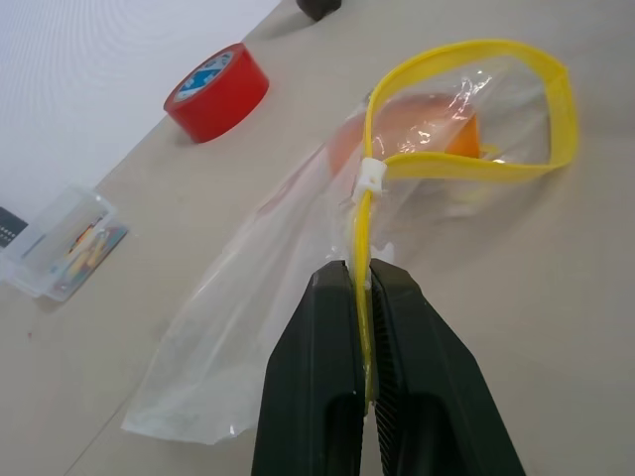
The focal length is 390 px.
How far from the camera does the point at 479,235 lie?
0.530 ft

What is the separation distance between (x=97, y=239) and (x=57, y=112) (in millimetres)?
393

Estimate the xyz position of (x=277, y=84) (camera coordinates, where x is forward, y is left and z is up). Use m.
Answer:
(0.433, 0.044, 0.173)

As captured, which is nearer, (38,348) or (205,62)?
(38,348)

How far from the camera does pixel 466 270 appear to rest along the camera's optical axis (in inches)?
6.12

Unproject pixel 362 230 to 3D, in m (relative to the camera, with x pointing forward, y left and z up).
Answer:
(0.090, -0.010, 0.002)

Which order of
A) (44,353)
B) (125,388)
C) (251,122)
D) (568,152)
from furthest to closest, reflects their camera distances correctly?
(251,122) > (44,353) > (125,388) > (568,152)

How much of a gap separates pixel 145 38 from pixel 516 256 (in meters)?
0.732

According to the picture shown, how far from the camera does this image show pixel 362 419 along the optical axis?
0.205ft

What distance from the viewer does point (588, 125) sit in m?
0.166

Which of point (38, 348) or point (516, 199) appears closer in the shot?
point (516, 199)

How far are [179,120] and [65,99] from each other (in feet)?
1.125

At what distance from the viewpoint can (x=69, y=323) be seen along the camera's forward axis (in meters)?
0.334

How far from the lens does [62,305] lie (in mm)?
367

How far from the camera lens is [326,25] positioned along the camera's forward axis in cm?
47.2

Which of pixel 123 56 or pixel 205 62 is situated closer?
pixel 205 62

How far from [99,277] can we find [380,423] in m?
0.361

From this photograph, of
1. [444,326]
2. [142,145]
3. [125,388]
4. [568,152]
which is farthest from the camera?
[142,145]

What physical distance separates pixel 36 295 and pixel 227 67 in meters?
0.319

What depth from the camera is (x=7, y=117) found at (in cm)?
59.8

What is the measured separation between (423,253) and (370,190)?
8.5 cm

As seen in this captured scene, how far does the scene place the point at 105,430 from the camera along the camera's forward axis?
21.8 cm

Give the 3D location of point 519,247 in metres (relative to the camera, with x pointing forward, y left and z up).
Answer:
(0.150, -0.078, -0.003)
